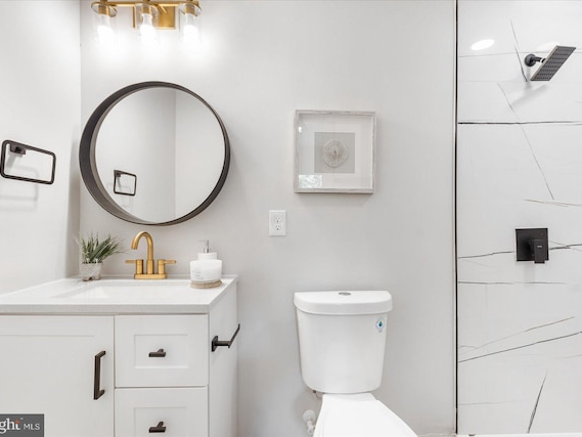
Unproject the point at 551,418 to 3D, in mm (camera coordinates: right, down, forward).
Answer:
(1158, 885, 1309)

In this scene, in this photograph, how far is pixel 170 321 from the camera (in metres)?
0.92

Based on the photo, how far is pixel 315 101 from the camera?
1317 mm

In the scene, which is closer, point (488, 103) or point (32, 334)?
point (32, 334)

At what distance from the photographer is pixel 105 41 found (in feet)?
4.12

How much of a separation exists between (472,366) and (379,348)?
49 cm

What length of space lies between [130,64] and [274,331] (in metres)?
1.30

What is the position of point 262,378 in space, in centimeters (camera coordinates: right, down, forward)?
(-12, 69, 132)

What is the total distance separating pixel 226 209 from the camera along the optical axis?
1322mm

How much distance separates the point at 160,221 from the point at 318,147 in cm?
74

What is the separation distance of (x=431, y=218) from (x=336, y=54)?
0.83m

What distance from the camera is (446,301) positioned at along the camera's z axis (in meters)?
1.32

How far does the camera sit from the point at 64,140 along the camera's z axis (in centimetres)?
126

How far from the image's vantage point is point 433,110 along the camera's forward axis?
1.31 m

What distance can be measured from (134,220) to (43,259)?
1.09 feet

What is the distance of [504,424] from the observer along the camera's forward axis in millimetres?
1307

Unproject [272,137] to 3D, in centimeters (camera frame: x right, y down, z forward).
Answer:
(-8, -35, 132)

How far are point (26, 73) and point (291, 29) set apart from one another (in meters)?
1.00

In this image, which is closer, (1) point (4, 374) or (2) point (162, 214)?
(1) point (4, 374)

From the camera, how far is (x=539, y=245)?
129cm
